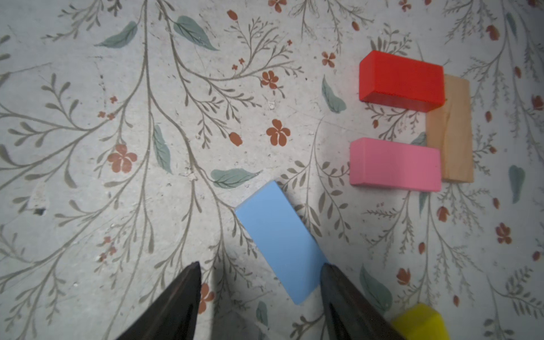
Tap the light blue block at (x=286, y=243) on its left side, camera view. Does the light blue block at (x=286, y=243) end up farther or closer, relative to the tan block at (x=450, y=118)?
Answer: Closer.
If a robot asked for the leftmost of the pink block at (x=388, y=164) and the light blue block at (x=286, y=243) picked the pink block at (x=388, y=164), did it make a mistake?
Answer: Yes.
Someone who gets it wrong says the red block at (x=399, y=82) is on which side of the gripper in the camera view, right or left?
Answer: Left.
Which way should the red block at (x=399, y=82) slide to reach the nearer side edge of the photo, left or right?
Answer: Right.
Measuring distance in pixels from the image's bottom edge, which of the light blue block at (x=286, y=243) or the tan block at (x=450, y=118) is farther?
Answer: The tan block.
